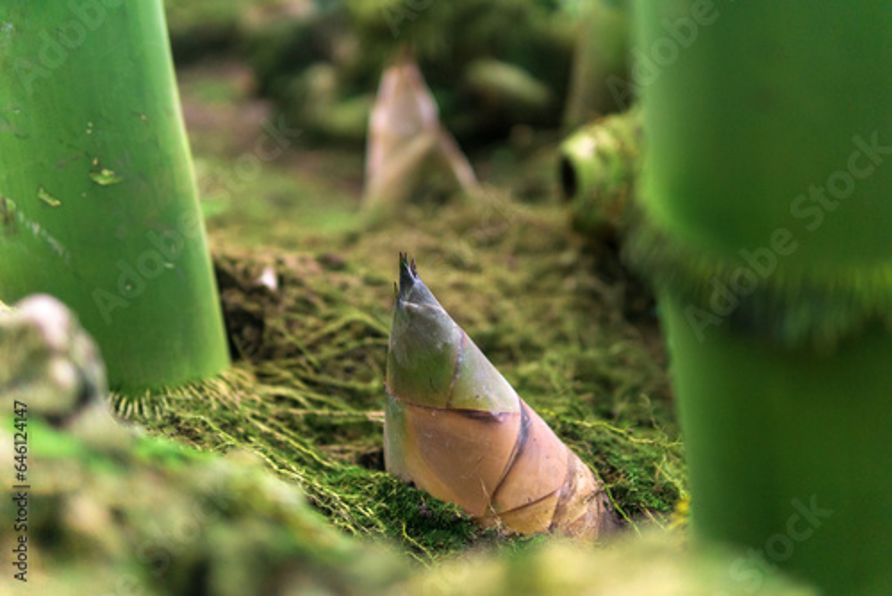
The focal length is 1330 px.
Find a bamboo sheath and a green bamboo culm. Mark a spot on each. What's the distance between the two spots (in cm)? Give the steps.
Bamboo sheath: pixel (477, 429), depth ≈ 98.0 cm
Green bamboo culm: pixel (602, 173), depth ≈ 177.8 cm
Offset across the image ≈ 32.1 cm
Depth offset = 177.8 - 98.0 = 79.8 cm
Total distance = sqrt(offset across the image^2 + depth offset^2) = sqrt(32.1^2 + 79.8^2) = 86.0 cm
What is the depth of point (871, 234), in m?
0.83
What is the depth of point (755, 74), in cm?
81.4
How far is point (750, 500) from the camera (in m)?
0.89
